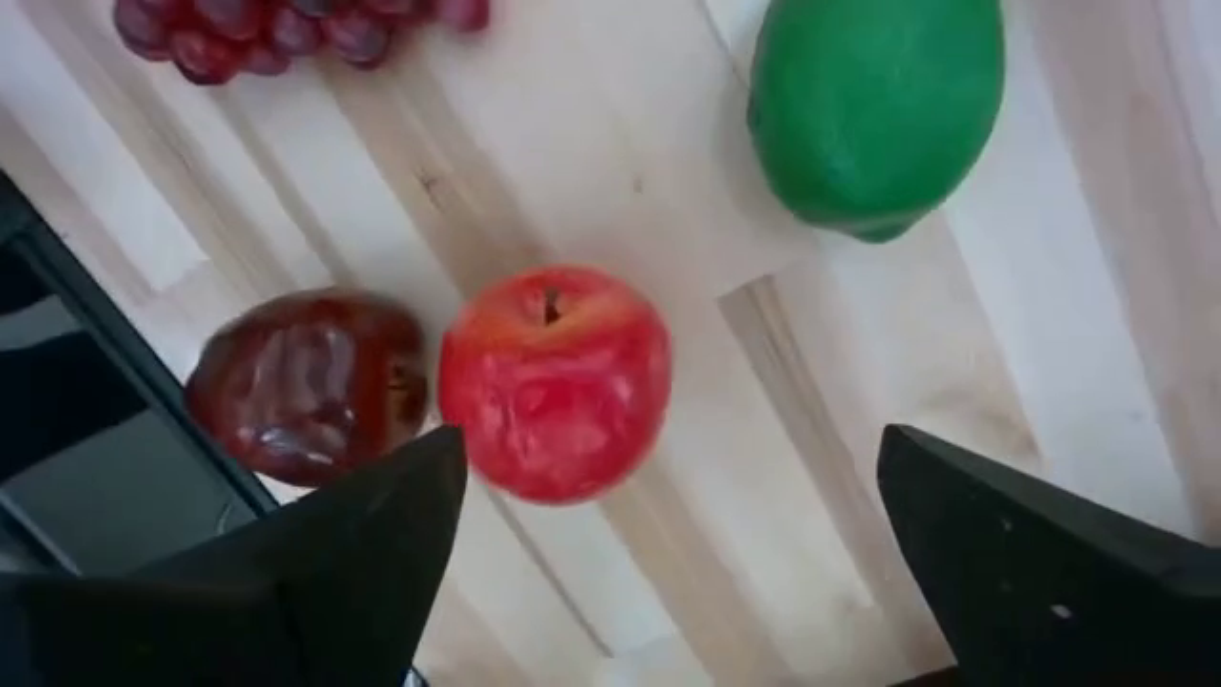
<question>Would the red apple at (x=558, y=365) slide through a gap that the dark red fruit at (x=210, y=58) only barely fits through?</question>
<answer>no</answer>
<question>Assuming the lens faces south, is the red apple east or west of the dark red fruit at (x=210, y=58)?</question>
<answer>west</answer>
<question>Would the red apple slide through a gap that the dark red fruit at (x=210, y=58) only barely fits through?</question>
<answer>no</answer>
<question>If the dark red fruit at (x=210, y=58) tows the red apple behind it, which way is the pair heading in the image, left or right?</question>
<answer>left</answer>
